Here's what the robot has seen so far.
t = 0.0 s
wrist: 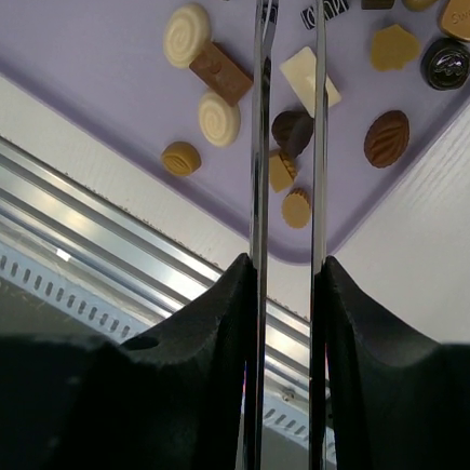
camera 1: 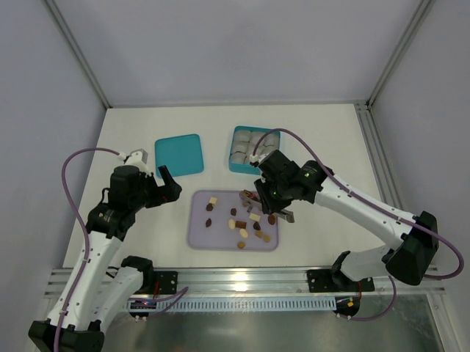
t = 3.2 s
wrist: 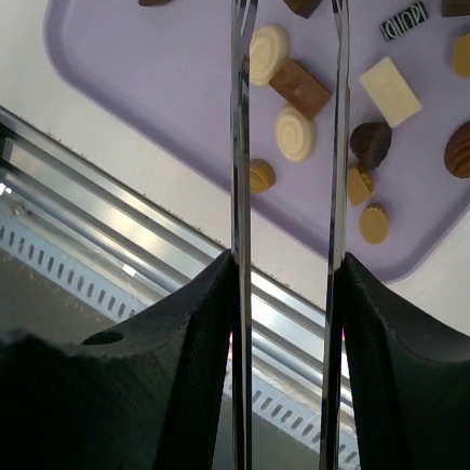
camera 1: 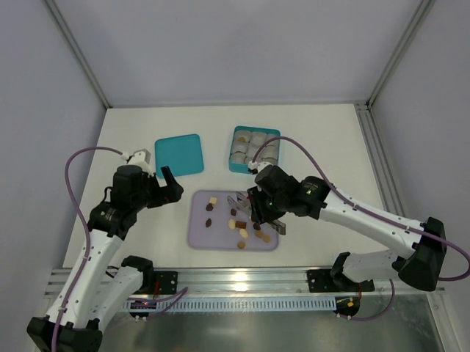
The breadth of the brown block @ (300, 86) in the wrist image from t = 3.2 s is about 0.022 metres.
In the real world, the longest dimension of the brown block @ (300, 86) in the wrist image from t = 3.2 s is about 0.036 metres.
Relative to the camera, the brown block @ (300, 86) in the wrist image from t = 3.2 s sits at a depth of 0.257 metres.
